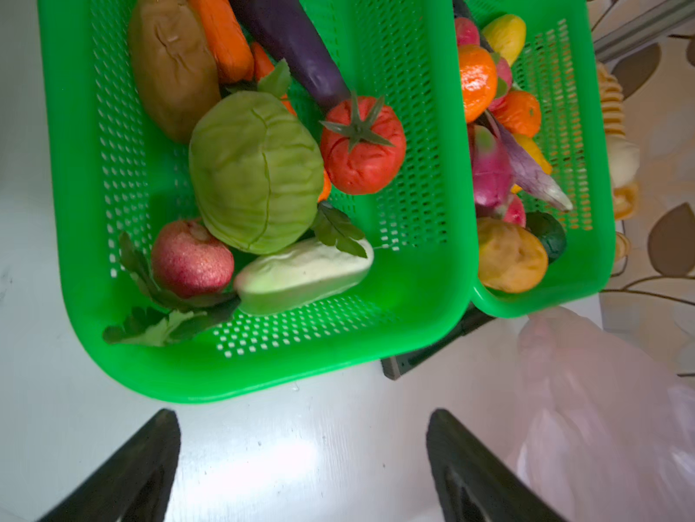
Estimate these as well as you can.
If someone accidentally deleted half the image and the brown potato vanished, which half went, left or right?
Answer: left
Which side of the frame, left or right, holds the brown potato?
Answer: left
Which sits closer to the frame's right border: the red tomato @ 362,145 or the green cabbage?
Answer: the red tomato
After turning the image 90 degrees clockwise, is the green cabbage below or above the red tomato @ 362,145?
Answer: above
